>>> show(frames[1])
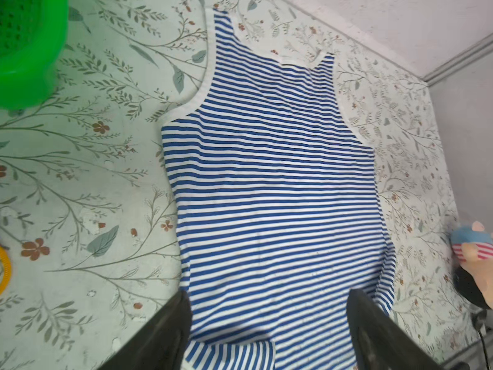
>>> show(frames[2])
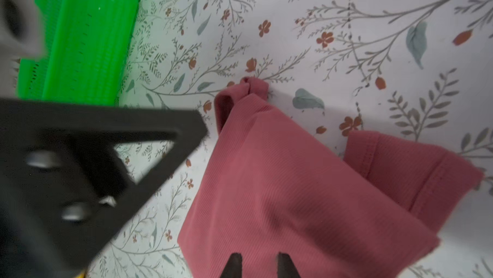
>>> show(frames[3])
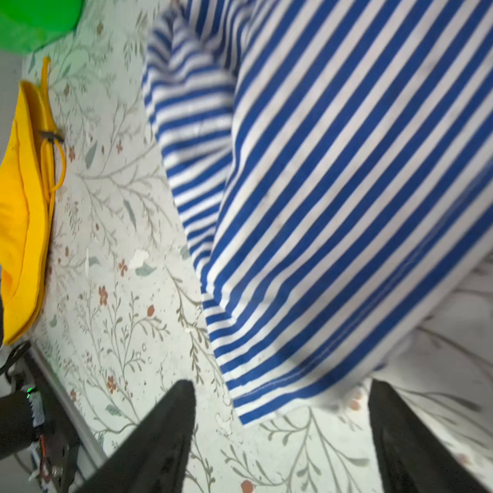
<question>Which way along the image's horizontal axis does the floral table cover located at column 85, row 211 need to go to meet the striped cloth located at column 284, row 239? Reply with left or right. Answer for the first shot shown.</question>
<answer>right</answer>
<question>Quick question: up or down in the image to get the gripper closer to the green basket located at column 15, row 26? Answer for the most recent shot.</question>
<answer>up</answer>
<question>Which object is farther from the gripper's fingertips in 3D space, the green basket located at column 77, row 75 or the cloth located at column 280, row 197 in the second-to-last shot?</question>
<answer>green basket</answer>
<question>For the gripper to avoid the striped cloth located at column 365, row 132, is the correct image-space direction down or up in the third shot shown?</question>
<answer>down</answer>
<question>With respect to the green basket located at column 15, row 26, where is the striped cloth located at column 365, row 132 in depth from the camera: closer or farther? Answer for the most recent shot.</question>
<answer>closer</answer>
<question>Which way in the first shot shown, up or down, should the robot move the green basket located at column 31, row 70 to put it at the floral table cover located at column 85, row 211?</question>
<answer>down</answer>
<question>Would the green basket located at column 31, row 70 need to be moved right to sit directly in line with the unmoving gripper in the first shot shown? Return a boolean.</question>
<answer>true</answer>
